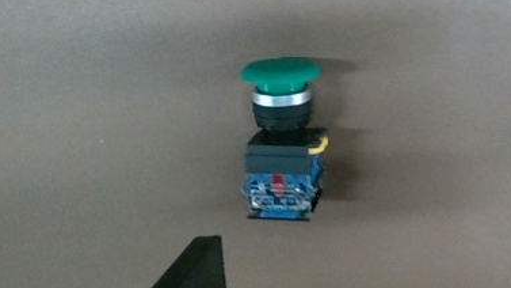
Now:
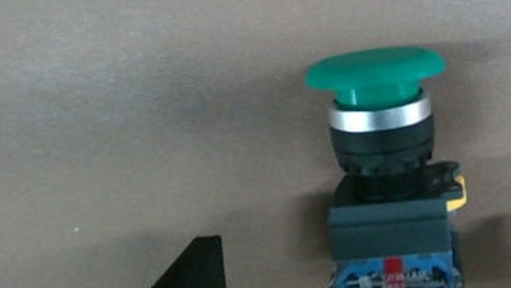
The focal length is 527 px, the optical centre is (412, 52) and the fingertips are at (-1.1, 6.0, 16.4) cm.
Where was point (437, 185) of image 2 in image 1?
[309, 139]
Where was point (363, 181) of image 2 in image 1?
[266, 132]
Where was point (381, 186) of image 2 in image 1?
[276, 136]
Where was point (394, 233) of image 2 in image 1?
[280, 162]
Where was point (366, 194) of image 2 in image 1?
[268, 140]
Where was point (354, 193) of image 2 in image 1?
[262, 138]
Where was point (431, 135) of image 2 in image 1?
[308, 110]
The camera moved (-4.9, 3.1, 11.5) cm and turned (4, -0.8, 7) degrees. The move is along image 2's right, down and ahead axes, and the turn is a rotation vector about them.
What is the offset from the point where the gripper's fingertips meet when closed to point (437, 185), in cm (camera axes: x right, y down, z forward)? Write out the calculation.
Match in image 1: (309, 139)
Lens distortion: small
Corrected for the turn = (309, 139) rotated by (-4, 0.8, -7) degrees = (329, 189)
Disparity in x = 329 - 437 = -108 px
Pixels from centre = 329 - 412 = -83 px
Depth = (focal length · move right - pixels from centre · move ahead) / disparity = (527 · (-4.9) - (-83) · 11.5) / (-108) = (-2582.3 - (-954.5)) / (-108) = -1627.8 / (-108) = 15.1 cm
Right of the camera = (x - centre x) · depth / focal length = (437 - 412) · 15.1 / 527 = 0.7 cm
Down from the camera = (y - centre y) · depth / focal length = (185 - 52) · 15.1 / 527 = 3.8 cm
Offset = (right, down, depth) - fingertips = (0.7, 3.8, 15.1) - (-1.1, 6.0, 16.4) = (1.8, -2.2, -1.3) cm
Is that point where the fingertips would close? no
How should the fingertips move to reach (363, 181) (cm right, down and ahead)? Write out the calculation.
Match in image 1: (266, 132)
Lens distortion: small
Corrected for the turn = (266, 132) rotated by (-4, 0.8, -7) degrees = (285, 187)
Disparity in x = 285 - 363 = -78 px
Pixels from centre = 285 - 412 = -127 px
Depth = (focal length · move right - pixels from centre · move ahead) / disparity = (527 · (-4.9) - (-127) · 11.5) / (-78) = (-2582.3 - (-1460.5)) / (-78) = -1121.8 / (-78) = 14.4 cm
Right of the camera = (x - centre x) · depth / focal length = (363 - 412) · 14.4 / 527 = -1.3 cm
Down from the camera = (y - centre y) · depth / focal length = (181 - 52) · 14.4 / 527 = 3.5 cm
Offset = (right, down, depth) - fingertips = (-1.3, 3.5, 14.4) - (-1.1, 6.0, 16.4) = (-0.2, -2.5, -2.0) cm
Is that point where the fingertips would close? no
